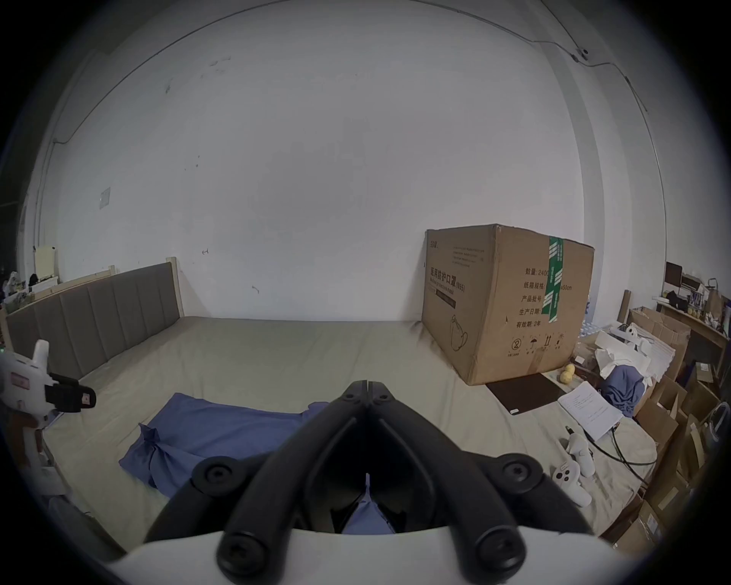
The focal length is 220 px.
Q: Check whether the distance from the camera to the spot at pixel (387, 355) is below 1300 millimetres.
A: Yes.
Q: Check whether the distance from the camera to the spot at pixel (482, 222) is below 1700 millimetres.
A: Yes.
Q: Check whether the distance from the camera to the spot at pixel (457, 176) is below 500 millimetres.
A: No.
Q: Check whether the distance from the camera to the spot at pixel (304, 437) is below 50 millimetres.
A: No.
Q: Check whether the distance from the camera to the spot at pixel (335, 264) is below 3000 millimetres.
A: Yes.
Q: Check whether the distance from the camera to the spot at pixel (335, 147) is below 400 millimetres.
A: No.
